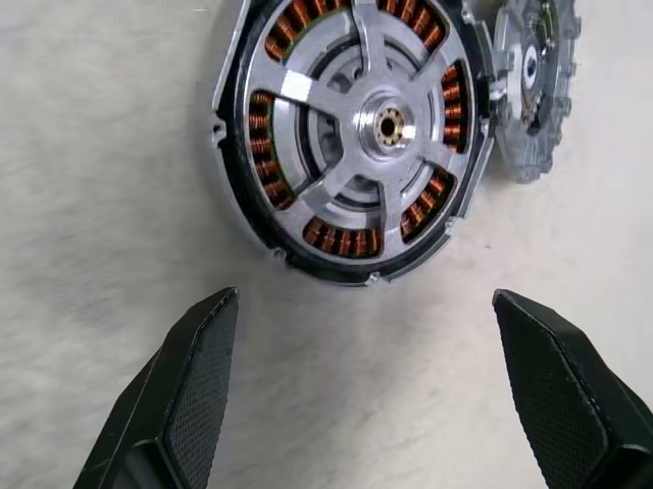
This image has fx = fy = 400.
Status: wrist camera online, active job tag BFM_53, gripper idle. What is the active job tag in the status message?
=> BFM_53
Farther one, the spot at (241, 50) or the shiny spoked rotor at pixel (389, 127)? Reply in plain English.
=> The shiny spoked rotor at pixel (389, 127).
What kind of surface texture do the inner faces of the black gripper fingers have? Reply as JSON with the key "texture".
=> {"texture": "fine dotted or mesh-like"}
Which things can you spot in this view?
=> I can see a round metal spoked part with copper coils, a smaller grey toothed part beside it, and two black gripper fingers over a pale surface.
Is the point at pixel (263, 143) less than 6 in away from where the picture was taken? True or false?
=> True
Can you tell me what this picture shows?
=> It shows a gripper's view of what looks like an open electric motor with copper windings, lying on a pale surface next to another round metallic-grey part.
